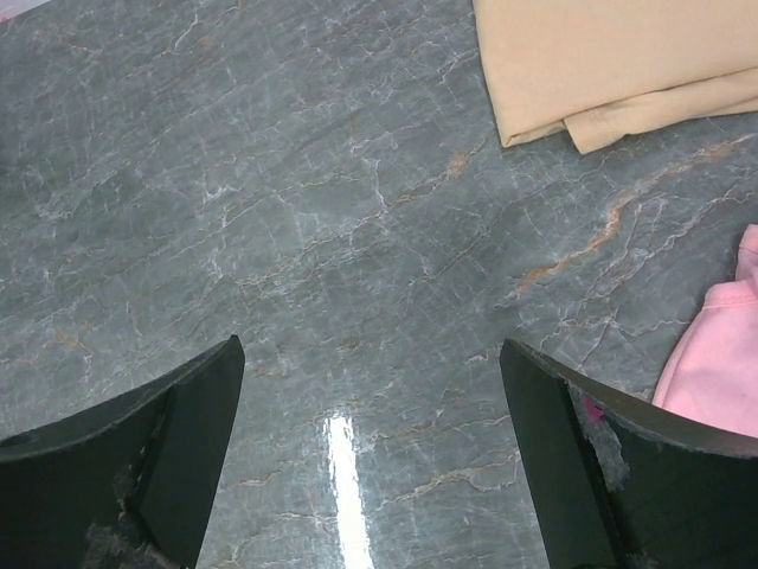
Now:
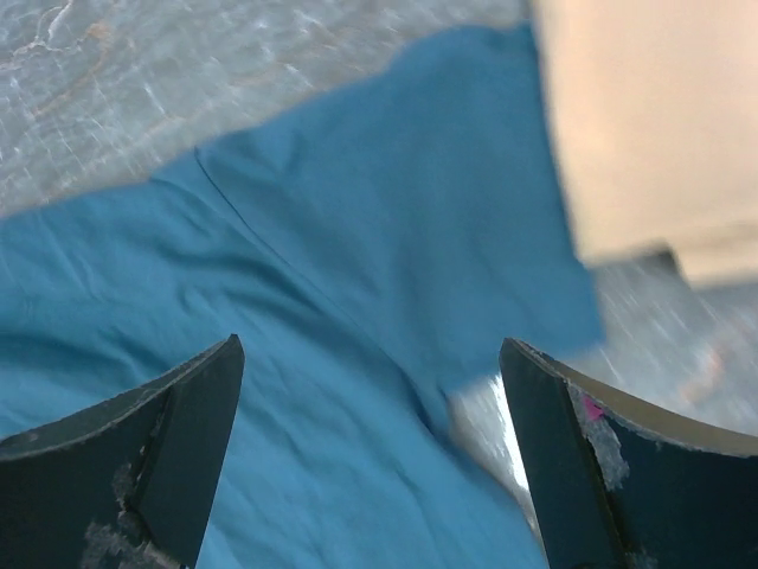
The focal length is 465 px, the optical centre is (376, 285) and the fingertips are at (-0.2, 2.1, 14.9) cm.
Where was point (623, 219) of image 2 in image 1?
[532, 107]
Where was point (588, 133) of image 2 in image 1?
[504, 58]
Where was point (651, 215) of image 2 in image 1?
[548, 99]
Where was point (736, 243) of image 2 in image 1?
[606, 112]
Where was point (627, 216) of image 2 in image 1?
[532, 103]
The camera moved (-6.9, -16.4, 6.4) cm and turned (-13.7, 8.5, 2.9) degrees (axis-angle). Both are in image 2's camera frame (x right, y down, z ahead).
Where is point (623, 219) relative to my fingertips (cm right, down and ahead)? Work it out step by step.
In image 1: (532, 107)
Lens distortion: small
With the camera's turn undone = (532, 107) rotated by (13.7, -8.5, -2.9) degrees = (461, -33)
Parallax in y = -33 - 219 = -252 px
Pixels from centre = -33 - 285 = -318 px
Depth = (focal length × move down - pixels from centre × move ahead) / parallax = (465 × (-16.4) - (-318) × 6.4) / (-252) = (-7626 - (-2035.2)) / (-252) = -5590.8 / (-252) = 22.2 cm
Right of the camera = (x - centre x) × depth / focal length = (623 - 376) × 22.2 / 465 = 11.8 cm
Down from the camera = (y - centre y) × depth / focal length = (219 - 285) × 22.2 / 465 = -3.2 cm
From the fingertips = (right, down, depth) - fingertips = (11.8, -3.2, 22.2) - (-0.2, 2.1, 14.9) = (12.0, -5.3, 7.3) cm
Between the fingers? no
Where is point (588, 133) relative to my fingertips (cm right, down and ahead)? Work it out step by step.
In image 1: (504, 58)
Lens distortion: small
With the camera's turn undone = (504, 58) rotated by (13.7, -8.5, -2.9) degrees = (431, -97)
Parallax in y = -97 - 133 = -230 px
Pixels from centre = -97 - 285 = -382 px
Depth = (focal length × move down - pixels from centre × move ahead) / parallax = (465 × (-16.4) - (-382) × 6.4) / (-230) = (-7626 - (-2444.8)) / (-230) = -5181.2 / (-230) = 22.5 cm
Right of the camera = (x - centre x) × depth / focal length = (588 - 376) × 22.5 / 465 = 10.3 cm
Down from the camera = (y - centre y) × depth / focal length = (133 - 285) × 22.5 / 465 = -7.4 cm
From the fingertips = (right, down, depth) - fingertips = (10.3, -7.4, 22.5) - (-0.2, 2.1, 14.9) = (10.5, -9.5, 7.6) cm
Between the fingers? no
